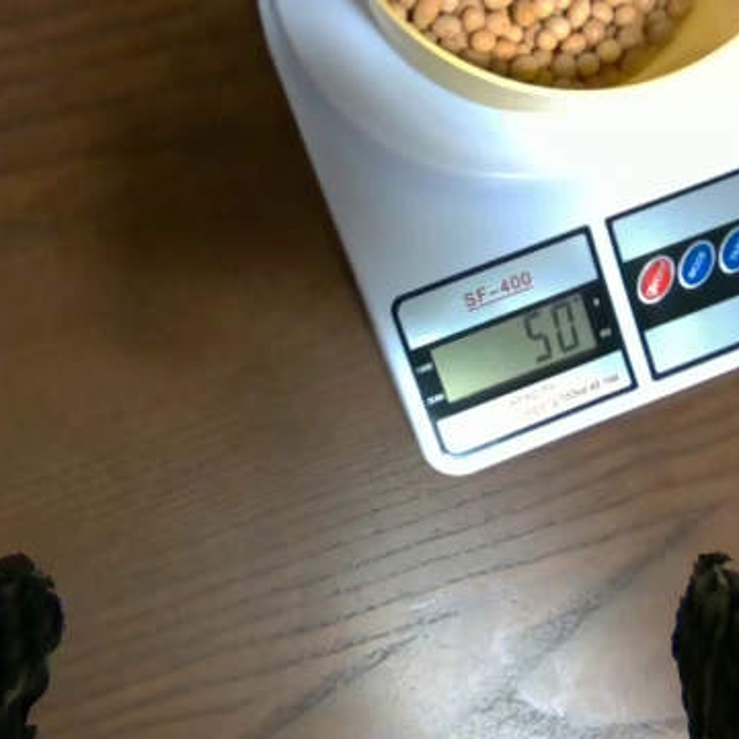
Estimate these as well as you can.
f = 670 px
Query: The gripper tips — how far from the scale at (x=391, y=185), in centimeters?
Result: 14.1 cm
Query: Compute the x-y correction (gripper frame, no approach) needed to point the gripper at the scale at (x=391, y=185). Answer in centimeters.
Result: right by 0.5 cm, up by 3.3 cm
